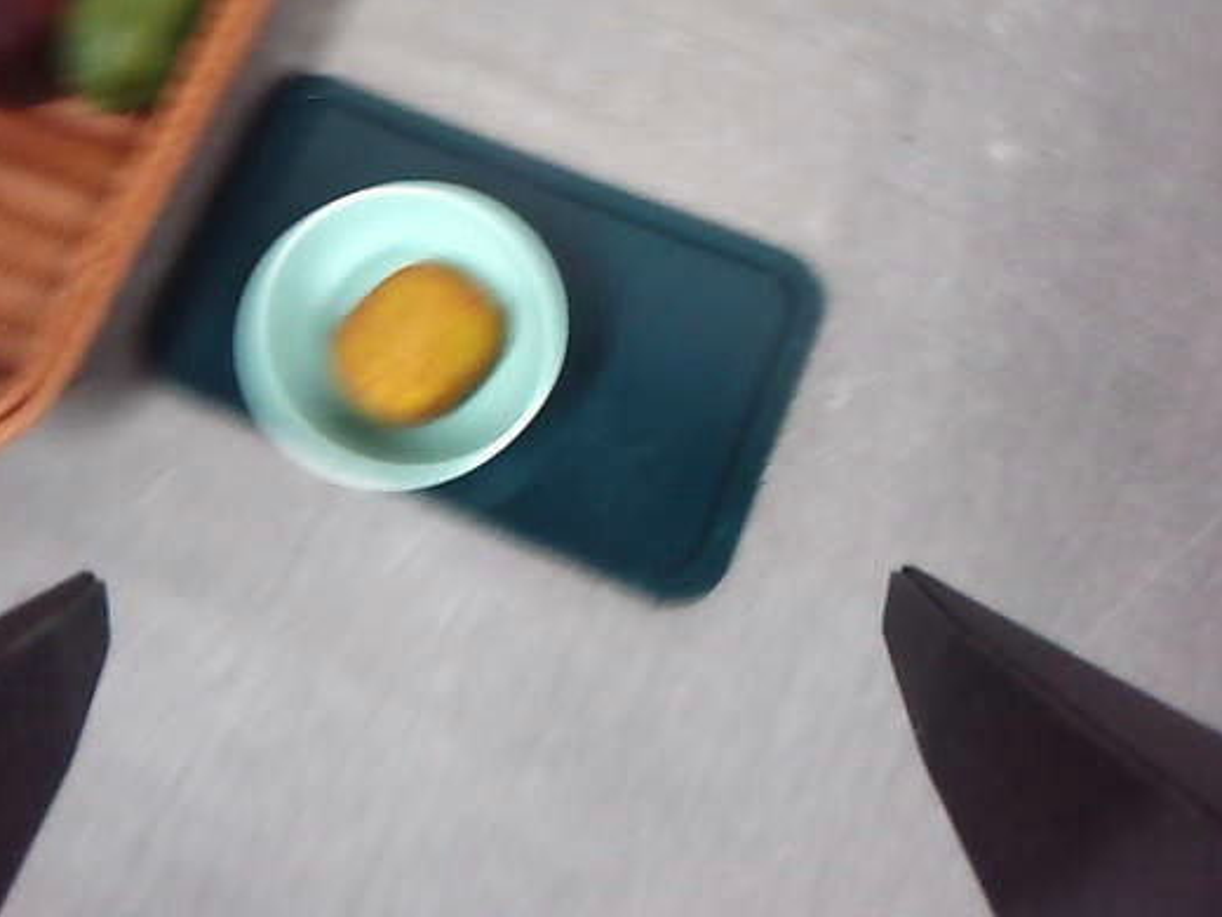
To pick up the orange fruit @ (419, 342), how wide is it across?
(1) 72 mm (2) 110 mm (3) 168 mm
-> (1)
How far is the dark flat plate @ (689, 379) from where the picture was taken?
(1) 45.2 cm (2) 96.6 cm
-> (1)
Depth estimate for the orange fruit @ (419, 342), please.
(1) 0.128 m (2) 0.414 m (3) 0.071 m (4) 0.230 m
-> (2)
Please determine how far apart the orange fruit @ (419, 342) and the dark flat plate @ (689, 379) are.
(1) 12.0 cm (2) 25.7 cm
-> (1)
